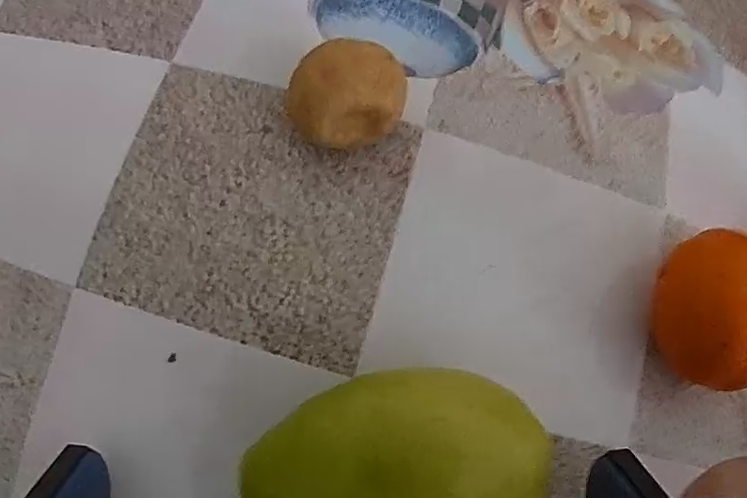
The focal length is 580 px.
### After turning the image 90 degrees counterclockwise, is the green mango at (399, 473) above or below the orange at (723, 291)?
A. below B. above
A

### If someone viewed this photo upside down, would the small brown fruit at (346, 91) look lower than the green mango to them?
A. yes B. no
A

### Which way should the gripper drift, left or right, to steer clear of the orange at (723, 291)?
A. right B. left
B

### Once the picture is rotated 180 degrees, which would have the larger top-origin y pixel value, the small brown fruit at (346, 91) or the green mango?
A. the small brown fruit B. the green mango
A

